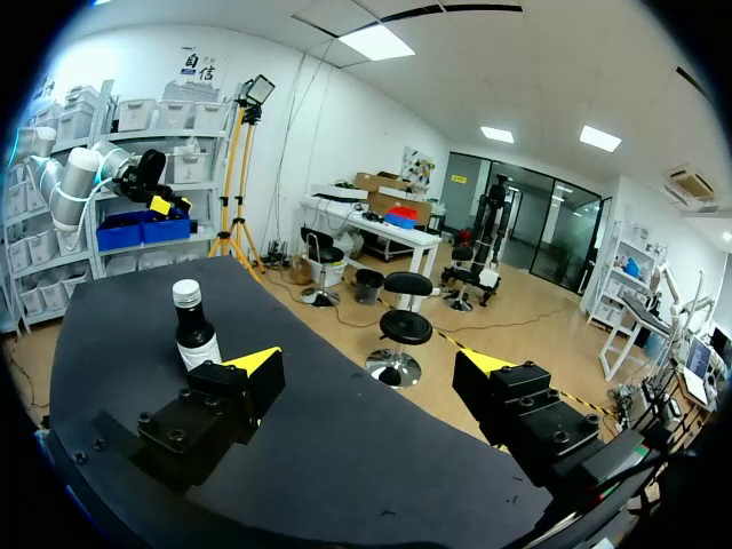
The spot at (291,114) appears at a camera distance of 6.5 ft.
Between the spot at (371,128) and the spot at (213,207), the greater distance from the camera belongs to the spot at (371,128).
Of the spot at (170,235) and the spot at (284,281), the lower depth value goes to the spot at (170,235).
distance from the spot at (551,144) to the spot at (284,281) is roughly 13.4 ft
